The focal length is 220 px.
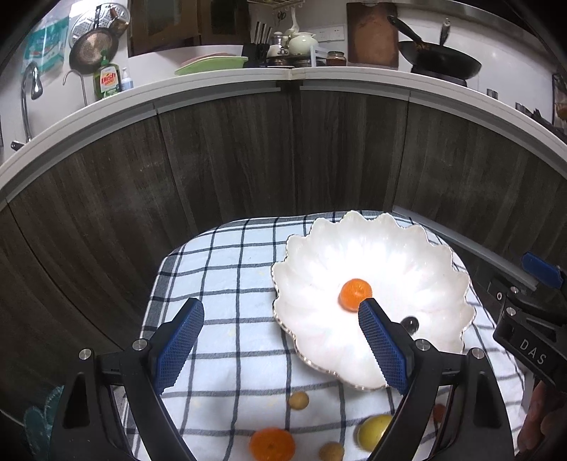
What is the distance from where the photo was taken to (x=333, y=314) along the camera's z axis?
0.286 metres

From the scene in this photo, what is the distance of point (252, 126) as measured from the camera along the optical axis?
22.47 inches

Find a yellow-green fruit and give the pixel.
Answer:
(374, 431)

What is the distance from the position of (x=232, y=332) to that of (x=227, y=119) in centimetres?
50.6

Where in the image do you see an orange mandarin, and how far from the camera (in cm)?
(355, 290), 27.2 cm

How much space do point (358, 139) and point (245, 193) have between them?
0.383m

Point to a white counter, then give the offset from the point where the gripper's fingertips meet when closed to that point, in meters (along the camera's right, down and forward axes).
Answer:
[319,76], offset (0.113, -0.510, 0.361)

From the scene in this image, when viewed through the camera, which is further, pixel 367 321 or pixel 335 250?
pixel 335 250

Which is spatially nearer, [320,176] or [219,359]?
[219,359]

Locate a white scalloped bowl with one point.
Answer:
(418, 248)

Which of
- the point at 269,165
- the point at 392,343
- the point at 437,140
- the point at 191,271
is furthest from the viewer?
the point at 269,165

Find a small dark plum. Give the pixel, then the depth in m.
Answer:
(410, 323), 0.233 m

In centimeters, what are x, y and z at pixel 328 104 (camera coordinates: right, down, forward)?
(14.3, -40.9, 54.8)

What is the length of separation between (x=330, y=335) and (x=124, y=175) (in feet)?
1.612

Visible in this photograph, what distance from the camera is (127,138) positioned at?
333 millimetres

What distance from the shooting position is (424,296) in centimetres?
28.1

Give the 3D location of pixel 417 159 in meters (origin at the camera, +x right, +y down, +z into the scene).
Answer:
(0.361, -0.216, 0.461)

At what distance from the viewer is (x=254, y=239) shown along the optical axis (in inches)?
16.84

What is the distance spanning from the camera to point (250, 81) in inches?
18.60

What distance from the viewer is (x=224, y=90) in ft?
1.465

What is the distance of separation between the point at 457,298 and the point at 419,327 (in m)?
0.071

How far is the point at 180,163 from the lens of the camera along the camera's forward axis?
461mm

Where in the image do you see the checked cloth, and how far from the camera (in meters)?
(227, 277), 0.355 meters
